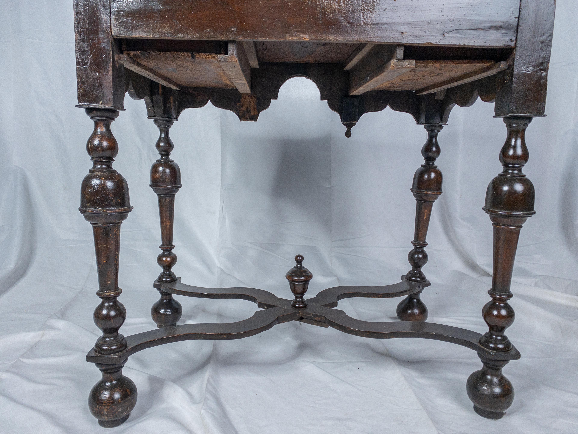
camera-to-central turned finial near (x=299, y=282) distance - 1.4 metres
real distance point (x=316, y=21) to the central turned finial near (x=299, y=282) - 0.5 metres
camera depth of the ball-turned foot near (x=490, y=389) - 1.2 metres
